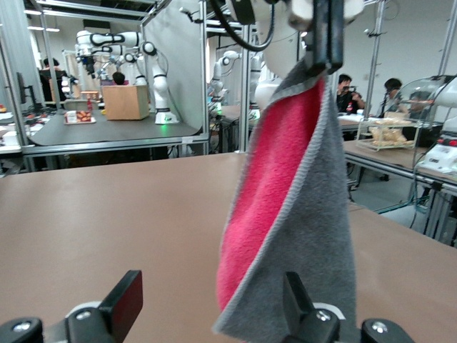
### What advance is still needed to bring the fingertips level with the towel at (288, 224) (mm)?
roughly 24 mm

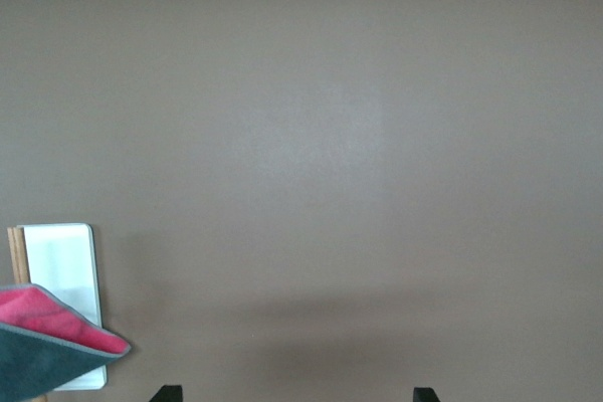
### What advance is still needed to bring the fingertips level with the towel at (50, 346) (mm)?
roughly 278 mm

